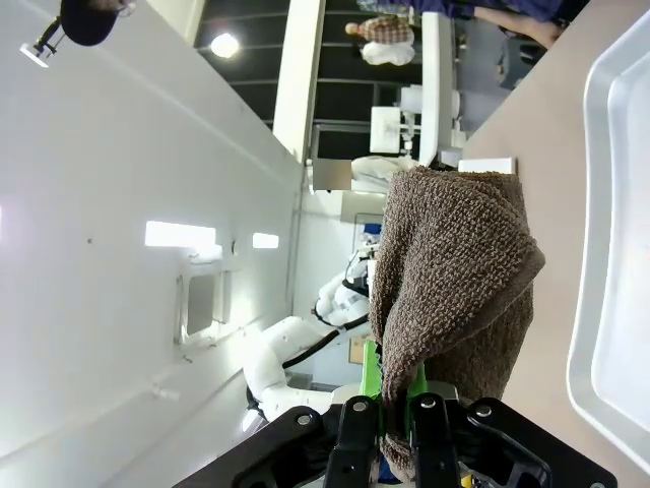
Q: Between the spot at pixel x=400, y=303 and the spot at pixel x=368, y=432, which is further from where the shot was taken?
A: the spot at pixel x=400, y=303
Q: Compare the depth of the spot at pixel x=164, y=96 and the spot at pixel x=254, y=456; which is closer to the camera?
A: the spot at pixel x=254, y=456
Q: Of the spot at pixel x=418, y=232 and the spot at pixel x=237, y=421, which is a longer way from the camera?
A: the spot at pixel x=237, y=421
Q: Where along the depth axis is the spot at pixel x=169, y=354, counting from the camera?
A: about 2672 millimeters
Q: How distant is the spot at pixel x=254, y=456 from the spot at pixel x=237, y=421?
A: about 4378 millimeters
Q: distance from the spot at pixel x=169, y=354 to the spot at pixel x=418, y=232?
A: about 2932 millimeters
